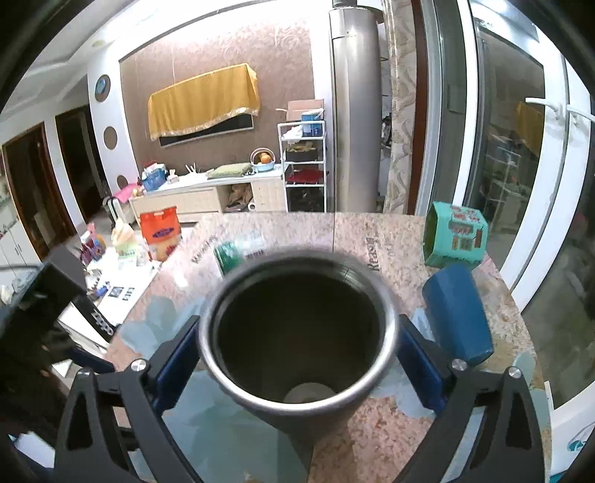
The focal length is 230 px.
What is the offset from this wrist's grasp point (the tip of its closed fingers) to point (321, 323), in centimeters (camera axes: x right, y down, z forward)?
(1.1, 0.3, -0.7)

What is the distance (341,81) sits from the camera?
1179mm

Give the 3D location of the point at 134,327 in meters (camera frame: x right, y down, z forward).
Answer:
(-0.258, 0.117, 0.274)

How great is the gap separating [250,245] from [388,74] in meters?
1.710

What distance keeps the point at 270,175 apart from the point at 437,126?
126.8cm

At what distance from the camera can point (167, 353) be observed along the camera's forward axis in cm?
7.5

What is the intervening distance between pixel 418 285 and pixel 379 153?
1.446 meters

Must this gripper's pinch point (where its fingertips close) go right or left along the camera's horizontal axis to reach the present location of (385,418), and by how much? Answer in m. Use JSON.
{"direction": "right", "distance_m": 0.085}

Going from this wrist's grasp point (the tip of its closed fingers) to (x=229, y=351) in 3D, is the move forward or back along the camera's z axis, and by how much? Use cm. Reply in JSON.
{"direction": "back", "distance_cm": 3.7}

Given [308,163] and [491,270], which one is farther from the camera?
[308,163]

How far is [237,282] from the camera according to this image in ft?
0.317

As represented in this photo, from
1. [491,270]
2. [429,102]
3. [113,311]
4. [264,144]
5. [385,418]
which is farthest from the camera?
[264,144]

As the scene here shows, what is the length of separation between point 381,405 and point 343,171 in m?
1.590

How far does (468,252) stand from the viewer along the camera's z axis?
0.269 meters

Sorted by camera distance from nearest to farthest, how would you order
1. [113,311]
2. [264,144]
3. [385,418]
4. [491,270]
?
[385,418] → [491,270] → [113,311] → [264,144]

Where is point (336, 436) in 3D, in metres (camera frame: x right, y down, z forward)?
(0.035, 0.176, 0.164)

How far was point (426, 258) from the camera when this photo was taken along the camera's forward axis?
1.129ft

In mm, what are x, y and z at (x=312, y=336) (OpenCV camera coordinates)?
(8, 50, 131)

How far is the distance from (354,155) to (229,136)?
1.119m

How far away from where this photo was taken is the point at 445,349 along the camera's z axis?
196 millimetres

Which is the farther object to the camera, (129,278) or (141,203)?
(141,203)

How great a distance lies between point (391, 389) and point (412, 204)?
1610 mm

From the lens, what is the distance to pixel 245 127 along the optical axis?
170.7 cm

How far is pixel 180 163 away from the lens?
196.2cm

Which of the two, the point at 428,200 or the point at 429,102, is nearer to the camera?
the point at 429,102

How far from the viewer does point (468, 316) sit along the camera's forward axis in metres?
0.188

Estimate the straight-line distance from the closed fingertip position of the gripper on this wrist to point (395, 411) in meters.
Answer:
0.164
